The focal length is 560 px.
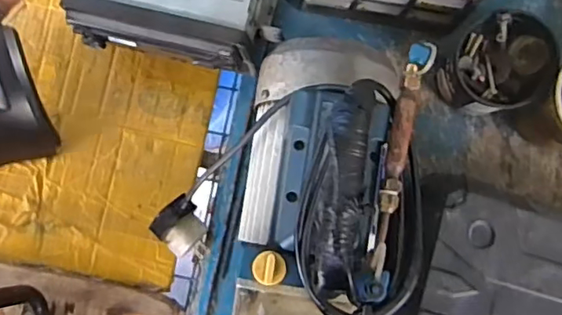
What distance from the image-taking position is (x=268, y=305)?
450 millimetres

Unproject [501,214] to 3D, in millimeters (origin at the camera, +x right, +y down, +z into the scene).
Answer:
(205, 53, 523)

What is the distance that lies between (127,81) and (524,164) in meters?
0.459

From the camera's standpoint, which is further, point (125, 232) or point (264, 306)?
point (125, 232)

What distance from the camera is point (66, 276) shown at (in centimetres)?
60.1

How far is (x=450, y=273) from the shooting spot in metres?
0.509

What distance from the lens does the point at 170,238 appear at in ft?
1.886

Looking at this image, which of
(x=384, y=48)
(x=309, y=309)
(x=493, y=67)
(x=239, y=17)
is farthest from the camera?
(x=384, y=48)

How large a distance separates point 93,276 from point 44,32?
0.278 m

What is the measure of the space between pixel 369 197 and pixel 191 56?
0.222 m

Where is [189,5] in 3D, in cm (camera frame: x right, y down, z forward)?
(-8.5, -14.1, 52.2)

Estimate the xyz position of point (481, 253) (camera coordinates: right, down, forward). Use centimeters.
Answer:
(18.3, 8.8, 51.5)

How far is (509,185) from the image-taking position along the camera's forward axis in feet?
2.081

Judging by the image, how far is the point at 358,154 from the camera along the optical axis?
38.4 centimetres

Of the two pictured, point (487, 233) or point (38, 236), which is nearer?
point (487, 233)

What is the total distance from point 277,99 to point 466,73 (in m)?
0.201

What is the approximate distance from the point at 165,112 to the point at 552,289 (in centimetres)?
42.8

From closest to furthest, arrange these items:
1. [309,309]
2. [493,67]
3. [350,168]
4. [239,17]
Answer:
[350,168]
[309,309]
[239,17]
[493,67]

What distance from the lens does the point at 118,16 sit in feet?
1.752

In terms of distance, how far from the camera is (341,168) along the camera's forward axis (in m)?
0.377

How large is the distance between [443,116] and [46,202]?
452 mm

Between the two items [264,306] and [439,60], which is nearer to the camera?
[264,306]

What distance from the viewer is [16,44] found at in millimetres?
523
